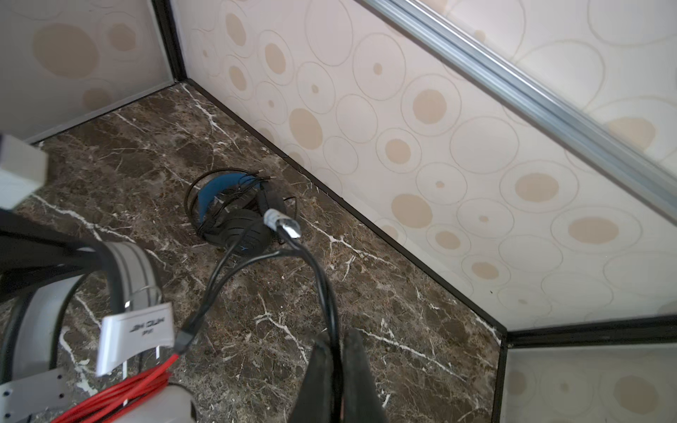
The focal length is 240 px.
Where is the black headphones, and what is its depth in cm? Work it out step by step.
Pixel: (222, 188)
Endpoints: (214, 244), (251, 172)
Size in pixels = √((251 - 214)² + (244 - 172)²) = 81 px
Actual size ≈ 17.4 cm
Distance from the camera = focal length · actual size / size in pixels = 240 · 17.4 / 81 = 51.6 cm
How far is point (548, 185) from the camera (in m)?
0.39
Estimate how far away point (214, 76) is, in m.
0.67
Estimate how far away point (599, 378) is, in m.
0.46
